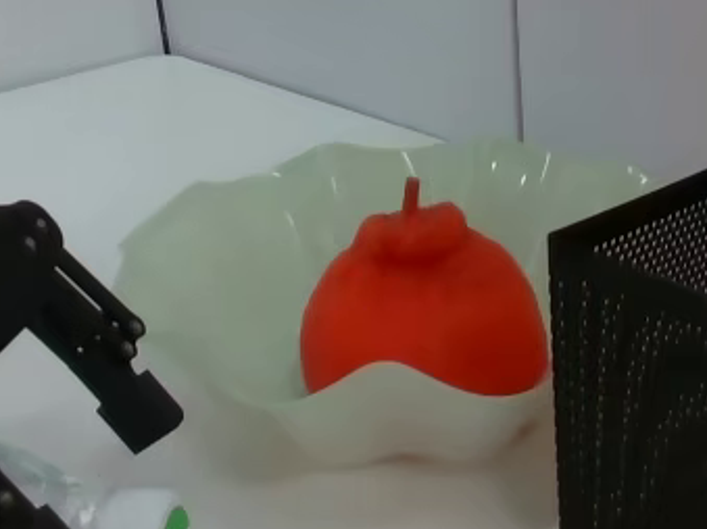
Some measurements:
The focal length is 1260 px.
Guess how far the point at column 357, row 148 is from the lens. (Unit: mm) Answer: approximately 560 millimeters
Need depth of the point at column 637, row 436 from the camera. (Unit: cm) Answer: approximately 32.3 centimeters
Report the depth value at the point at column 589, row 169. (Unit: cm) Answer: approximately 52.7 centimeters
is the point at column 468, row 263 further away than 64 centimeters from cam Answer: no
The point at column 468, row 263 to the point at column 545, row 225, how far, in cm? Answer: approximately 9.8 centimeters
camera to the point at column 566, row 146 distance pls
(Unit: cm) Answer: approximately 64.5 centimeters
